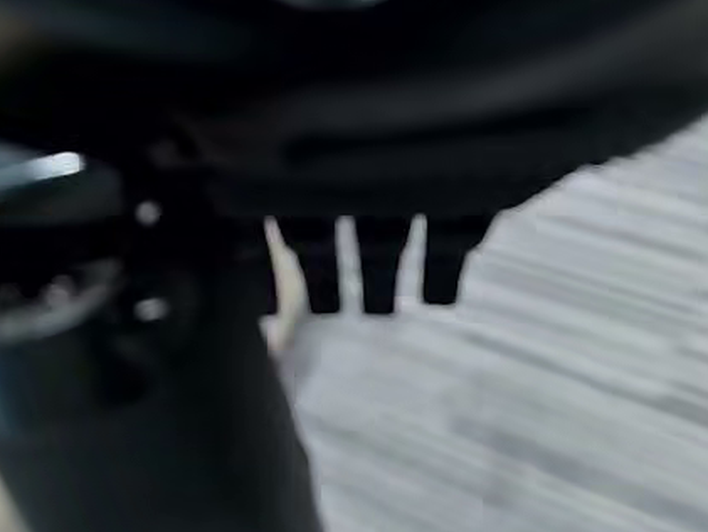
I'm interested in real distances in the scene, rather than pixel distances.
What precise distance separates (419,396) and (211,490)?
0.612 meters

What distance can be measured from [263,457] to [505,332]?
2.166ft

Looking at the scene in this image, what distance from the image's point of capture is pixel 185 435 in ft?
0.241

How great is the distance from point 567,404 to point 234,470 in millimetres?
641

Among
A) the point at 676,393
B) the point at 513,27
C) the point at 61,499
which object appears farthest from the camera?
the point at 676,393

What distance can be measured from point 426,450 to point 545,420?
0.158 meters

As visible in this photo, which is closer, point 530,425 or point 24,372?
point 24,372

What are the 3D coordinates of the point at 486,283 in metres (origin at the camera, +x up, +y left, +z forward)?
(-0.028, -0.198, 0.748)

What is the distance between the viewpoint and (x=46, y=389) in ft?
0.211

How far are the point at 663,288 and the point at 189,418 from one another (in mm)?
783

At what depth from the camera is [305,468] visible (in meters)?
0.099

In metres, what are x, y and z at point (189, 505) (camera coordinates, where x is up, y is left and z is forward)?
(-0.038, 0.026, 0.077)

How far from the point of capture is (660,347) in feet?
2.157

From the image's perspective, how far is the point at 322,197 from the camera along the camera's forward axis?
69 mm

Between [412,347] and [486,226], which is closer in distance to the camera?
[486,226]

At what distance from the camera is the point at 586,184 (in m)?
0.822

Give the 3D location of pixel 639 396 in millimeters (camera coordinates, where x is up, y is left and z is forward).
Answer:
(-168, -367, 624)

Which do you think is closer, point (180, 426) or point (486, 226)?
point (180, 426)

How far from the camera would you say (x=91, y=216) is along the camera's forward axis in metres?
0.064

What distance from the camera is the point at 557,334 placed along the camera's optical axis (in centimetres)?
68.8

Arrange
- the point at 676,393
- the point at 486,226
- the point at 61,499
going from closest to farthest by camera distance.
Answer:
the point at 61,499
the point at 486,226
the point at 676,393

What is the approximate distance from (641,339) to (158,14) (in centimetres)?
75.3

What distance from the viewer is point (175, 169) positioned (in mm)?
62
